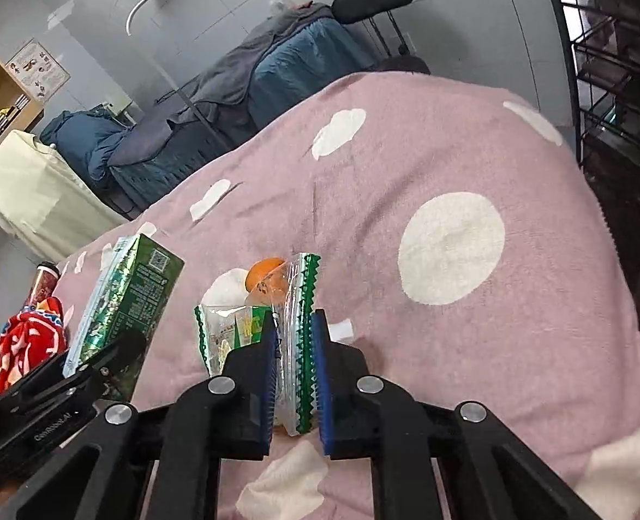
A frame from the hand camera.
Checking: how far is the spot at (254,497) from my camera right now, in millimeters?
Approx. 168 millimeters.
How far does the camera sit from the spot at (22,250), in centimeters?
Approx. 159.8 centimeters.
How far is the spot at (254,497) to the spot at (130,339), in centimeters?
Approx. 12.3 centimeters.
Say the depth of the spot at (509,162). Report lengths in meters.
Approx. 0.193 meters.
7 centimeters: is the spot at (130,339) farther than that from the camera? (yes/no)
Yes.
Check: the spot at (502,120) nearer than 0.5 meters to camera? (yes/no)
Yes.
